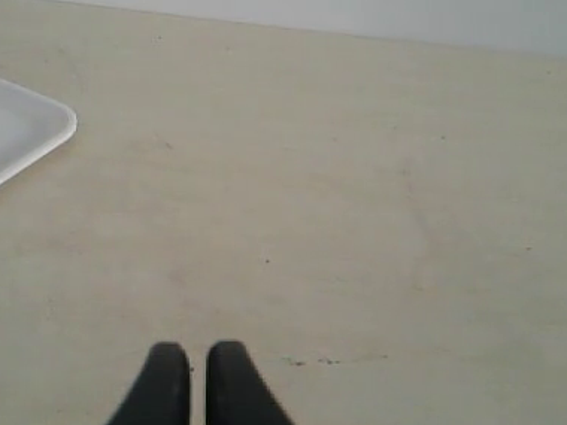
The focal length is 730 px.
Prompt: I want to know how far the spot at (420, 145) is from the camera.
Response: roughly 20.7 in

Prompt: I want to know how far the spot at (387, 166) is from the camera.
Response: roughly 19.6 in

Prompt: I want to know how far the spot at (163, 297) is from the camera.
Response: roughly 14.3 in

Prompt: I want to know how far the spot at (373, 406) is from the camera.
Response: roughly 12.9 in

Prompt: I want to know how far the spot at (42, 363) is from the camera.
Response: roughly 12.5 in

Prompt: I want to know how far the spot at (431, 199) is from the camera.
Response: roughly 18.5 in

